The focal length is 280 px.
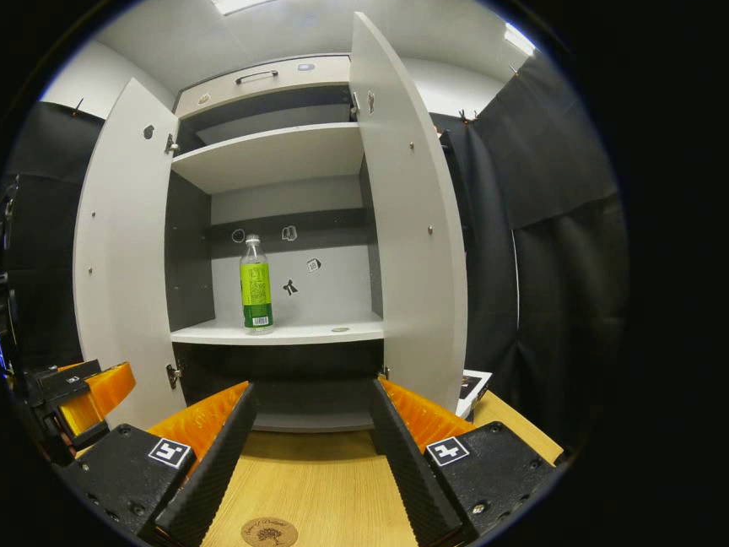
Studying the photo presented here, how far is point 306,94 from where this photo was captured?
1.711 ft

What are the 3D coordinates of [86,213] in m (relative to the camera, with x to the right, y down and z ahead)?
(-0.468, -0.131, 0.258)

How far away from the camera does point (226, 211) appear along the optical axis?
792mm

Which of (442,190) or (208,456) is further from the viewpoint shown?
(442,190)

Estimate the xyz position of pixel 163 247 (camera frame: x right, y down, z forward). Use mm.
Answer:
(-481, -78, 512)

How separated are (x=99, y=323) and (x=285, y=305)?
0.547 meters

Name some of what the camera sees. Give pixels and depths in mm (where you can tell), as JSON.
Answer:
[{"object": "wooden table", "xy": [323, 496]}, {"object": "round brown coaster", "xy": [268, 533]}, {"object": "green-labelled bottle", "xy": [256, 284], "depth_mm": 519}]

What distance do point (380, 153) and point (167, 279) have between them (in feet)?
1.904

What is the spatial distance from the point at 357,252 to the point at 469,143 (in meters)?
1.051

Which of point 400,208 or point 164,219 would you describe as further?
point 164,219

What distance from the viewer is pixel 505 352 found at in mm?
1152

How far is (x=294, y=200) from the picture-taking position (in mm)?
796

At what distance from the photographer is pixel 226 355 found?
2.493ft

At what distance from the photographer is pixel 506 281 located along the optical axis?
1.166 m

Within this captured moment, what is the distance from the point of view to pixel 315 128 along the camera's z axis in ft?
1.599

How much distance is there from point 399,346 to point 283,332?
27.8 centimetres

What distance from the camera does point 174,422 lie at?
0.246ft
